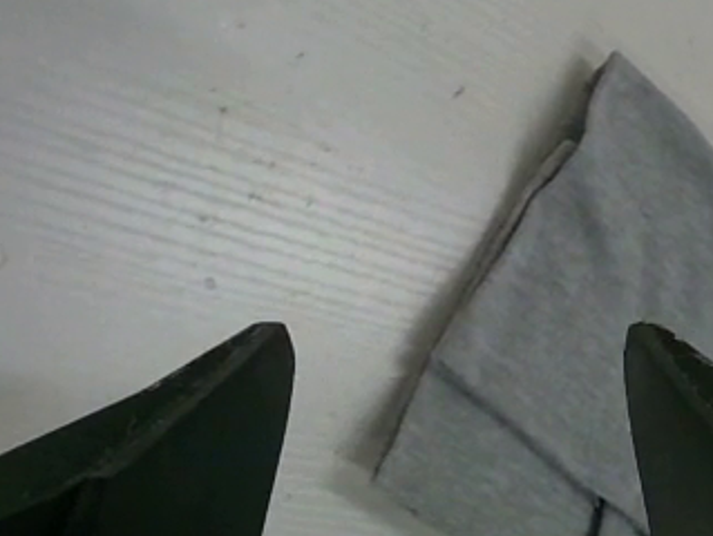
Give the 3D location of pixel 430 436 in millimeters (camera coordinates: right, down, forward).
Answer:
(22, 49, 256)

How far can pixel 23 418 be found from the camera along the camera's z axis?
0.21 m

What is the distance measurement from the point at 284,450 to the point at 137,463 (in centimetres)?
15.3

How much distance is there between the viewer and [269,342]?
141 millimetres

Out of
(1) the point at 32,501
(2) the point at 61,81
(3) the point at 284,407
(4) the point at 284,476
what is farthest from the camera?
(4) the point at 284,476

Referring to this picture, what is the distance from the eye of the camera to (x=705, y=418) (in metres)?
0.09

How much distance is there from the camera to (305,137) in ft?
0.81

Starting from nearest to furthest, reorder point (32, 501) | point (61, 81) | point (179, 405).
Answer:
point (32, 501), point (179, 405), point (61, 81)

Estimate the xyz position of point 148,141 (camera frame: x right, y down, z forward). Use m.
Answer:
(-0.051, -0.032, 0.227)

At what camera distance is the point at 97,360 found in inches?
8.63

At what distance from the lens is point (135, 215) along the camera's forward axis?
22.5 centimetres

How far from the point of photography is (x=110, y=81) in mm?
223

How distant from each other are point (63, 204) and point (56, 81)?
0.03m

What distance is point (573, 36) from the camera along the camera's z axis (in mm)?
301

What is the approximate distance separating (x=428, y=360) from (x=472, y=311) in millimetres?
21

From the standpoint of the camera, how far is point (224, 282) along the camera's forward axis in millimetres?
235

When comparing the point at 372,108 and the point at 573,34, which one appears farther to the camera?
the point at 573,34

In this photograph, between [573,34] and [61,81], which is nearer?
[61,81]

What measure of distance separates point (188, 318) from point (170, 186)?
0.03 metres

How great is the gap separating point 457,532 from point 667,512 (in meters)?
0.15

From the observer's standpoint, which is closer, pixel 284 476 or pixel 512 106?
pixel 284 476

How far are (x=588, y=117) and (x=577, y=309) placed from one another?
6.5 cm

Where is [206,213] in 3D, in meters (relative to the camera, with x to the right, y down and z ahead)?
(-0.038, -0.014, 0.233)
